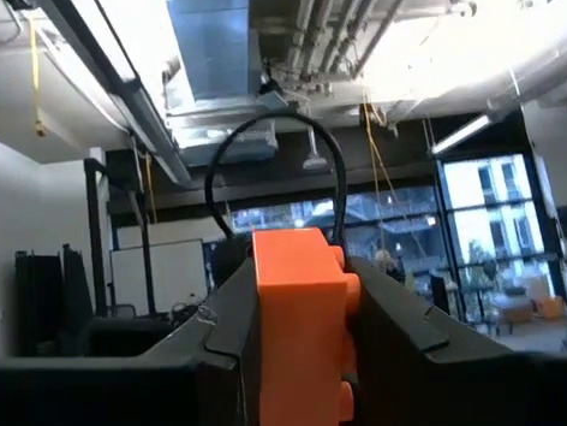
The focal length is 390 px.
1. camera to point column 460, row 137 distance pls
[a] 4.95 metres
[b] 1.64 metres
[c] 2.85 metres
a
2. How far into the scene is point column 155, row 260, counting from the camera?
[a] 3.12 metres
[b] 4.53 metres
b
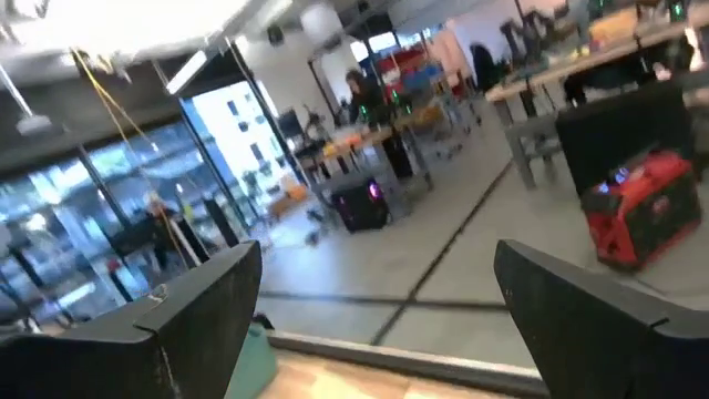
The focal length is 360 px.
3. camera to point column 608, row 47 distance pls
[a] 1.18 metres
[b] 2.11 metres
[c] 0.67 metres
[d] 0.37 metres
b
4. How far into the scene is point column 134, row 181, counting from the camera?
[a] 4.21 metres
[b] 2.63 metres
a
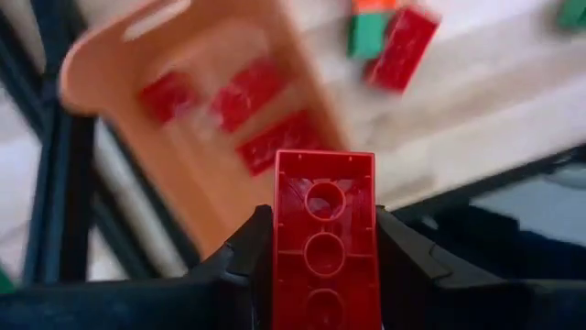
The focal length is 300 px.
5. camera to point column 149, row 314 distance pls
[a] 0.02 metres
[b] 0.04 metres
[c] 0.01 metres
b
6. How far into the scene is point column 548, row 210, counting from the camera?
[a] 0.22 metres
[b] 0.31 metres
b
